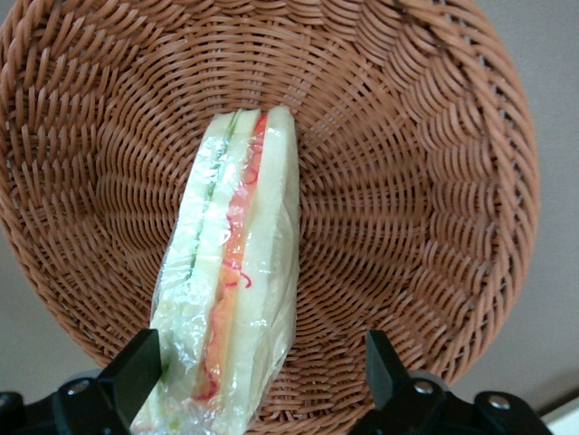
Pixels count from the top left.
> Would the reddish-brown wicker basket @ (407, 181) be more than 0.5 m from the camera in this shot? Answer yes or no.
no
> Hey, which is nearer the camera, the sandwich @ (235, 290) or the spot at (412, 403)?
spot at (412, 403)
> i need the depth for the spot at (278, 258)
Answer in m. Roughly is fine. Number only.
0.15
